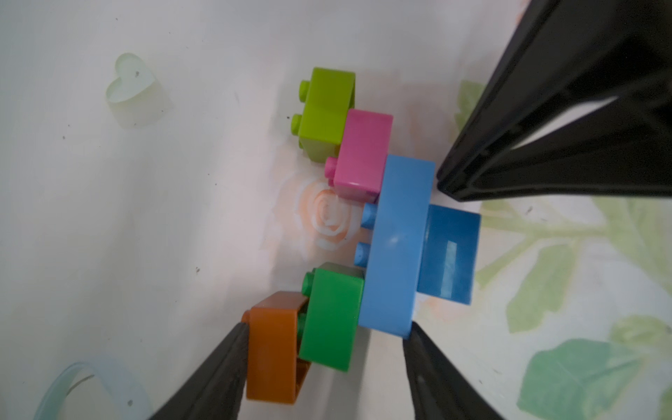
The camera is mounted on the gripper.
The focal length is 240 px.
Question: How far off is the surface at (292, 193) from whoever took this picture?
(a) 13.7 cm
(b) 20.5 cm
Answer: a

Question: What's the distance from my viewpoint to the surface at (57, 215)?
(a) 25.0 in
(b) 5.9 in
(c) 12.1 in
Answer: b

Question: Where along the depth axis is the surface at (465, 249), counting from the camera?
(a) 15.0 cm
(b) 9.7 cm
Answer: b

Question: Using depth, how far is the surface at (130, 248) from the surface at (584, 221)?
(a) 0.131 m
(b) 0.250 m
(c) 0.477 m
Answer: b

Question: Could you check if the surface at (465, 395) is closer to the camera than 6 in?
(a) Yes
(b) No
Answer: a

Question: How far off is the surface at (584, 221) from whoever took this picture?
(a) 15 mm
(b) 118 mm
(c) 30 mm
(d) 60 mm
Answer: b

